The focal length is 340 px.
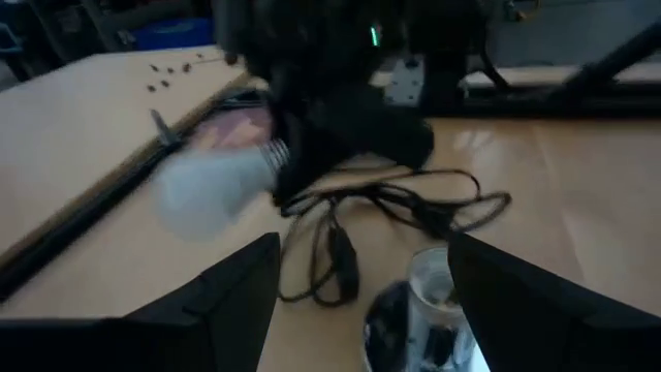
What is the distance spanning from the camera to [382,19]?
0.680 ft

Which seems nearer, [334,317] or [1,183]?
[334,317]

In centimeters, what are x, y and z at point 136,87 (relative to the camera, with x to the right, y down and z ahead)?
(-43.7, -22.2, 73.8)

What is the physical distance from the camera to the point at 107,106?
0.66 metres

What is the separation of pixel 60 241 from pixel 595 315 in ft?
1.47

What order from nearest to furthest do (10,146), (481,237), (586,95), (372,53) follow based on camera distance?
(372,53)
(481,237)
(586,95)
(10,146)

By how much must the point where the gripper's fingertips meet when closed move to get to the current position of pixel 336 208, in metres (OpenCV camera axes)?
(-0.007, 0.003, 0.239)

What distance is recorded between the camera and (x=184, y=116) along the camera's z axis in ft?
1.83

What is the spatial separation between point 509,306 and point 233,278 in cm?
6.2

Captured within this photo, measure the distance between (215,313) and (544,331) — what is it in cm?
6.3

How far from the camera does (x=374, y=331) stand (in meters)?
0.23

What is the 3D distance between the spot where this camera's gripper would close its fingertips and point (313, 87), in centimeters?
12.6

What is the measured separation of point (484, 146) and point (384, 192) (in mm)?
148

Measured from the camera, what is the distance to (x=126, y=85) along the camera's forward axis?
2.503ft

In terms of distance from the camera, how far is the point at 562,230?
290mm

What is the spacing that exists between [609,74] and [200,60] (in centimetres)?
83.7

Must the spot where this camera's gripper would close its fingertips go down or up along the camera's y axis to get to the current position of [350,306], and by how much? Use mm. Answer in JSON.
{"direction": "down", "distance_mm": 74}

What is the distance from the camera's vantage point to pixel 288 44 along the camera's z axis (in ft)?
0.62

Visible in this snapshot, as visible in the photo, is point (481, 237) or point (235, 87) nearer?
point (481, 237)

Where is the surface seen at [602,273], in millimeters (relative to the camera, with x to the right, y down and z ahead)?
(206, 66, 253)

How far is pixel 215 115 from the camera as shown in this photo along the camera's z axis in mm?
527

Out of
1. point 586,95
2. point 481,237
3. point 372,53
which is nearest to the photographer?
point 372,53

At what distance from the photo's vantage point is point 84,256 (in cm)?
33.6

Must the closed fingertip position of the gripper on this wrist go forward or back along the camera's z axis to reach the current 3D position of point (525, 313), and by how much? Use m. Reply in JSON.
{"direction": "back", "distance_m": 0.040}

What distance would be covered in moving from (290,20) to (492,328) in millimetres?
174

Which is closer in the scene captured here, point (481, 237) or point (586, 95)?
point (481, 237)

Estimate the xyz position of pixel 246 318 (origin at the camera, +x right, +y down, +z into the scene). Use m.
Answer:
(-0.020, 0.030, 0.076)
